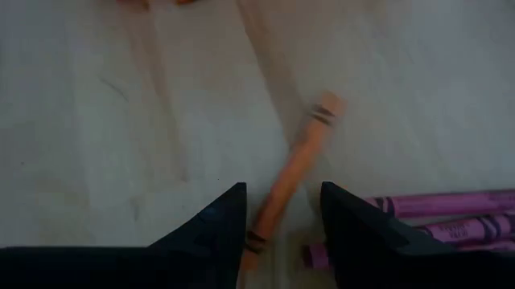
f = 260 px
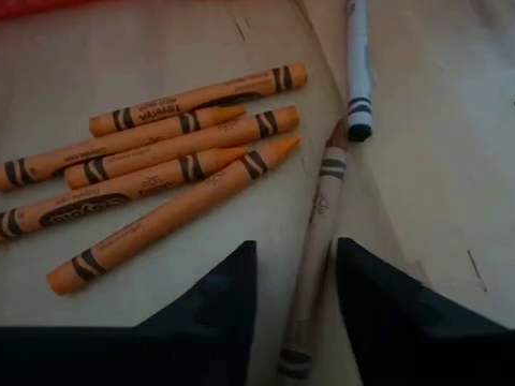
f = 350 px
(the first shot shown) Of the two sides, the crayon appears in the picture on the right.
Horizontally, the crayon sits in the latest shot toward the left.
